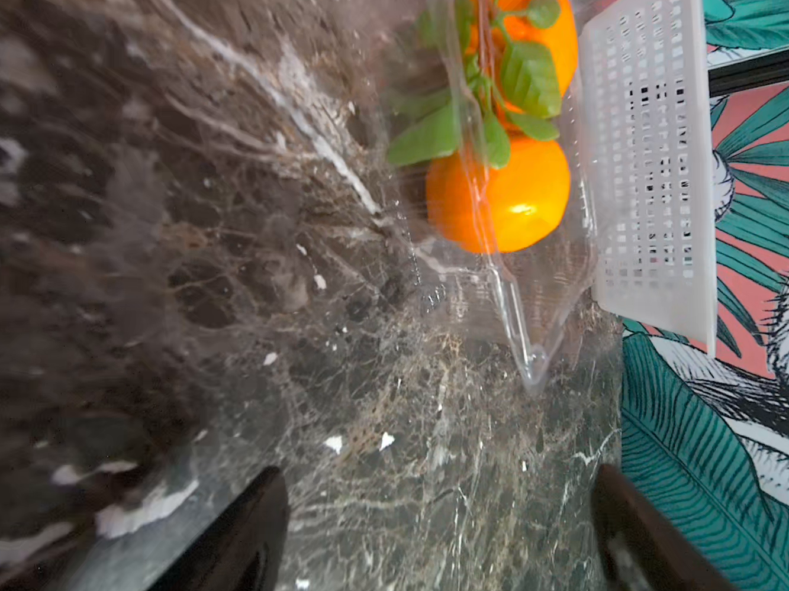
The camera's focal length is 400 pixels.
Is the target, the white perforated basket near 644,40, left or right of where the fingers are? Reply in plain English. Right, as far as I can tell.
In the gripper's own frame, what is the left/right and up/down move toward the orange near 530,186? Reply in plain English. To center the orange near 530,186 on the tool axis, the gripper moves 37 mm to the right and 43 mm up.
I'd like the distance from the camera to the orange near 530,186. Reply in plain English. Somewhere near 154 mm.
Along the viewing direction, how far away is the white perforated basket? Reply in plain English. Looks like 353 mm.
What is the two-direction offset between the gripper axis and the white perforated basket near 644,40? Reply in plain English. It's 186 mm to the right and 92 mm up in the gripper's frame.
